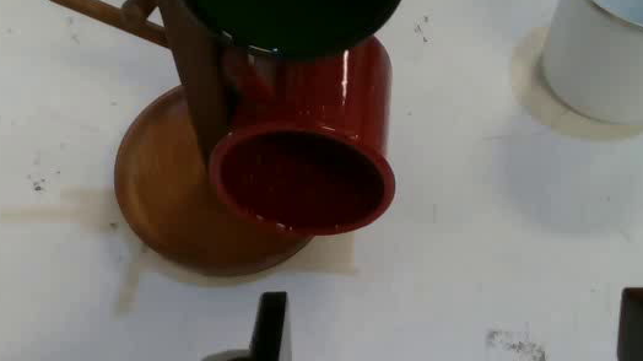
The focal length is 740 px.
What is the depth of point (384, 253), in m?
0.463
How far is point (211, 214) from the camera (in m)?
0.462
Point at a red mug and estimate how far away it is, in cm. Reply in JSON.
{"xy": [300, 166], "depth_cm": 44.3}
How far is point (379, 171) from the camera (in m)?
0.375
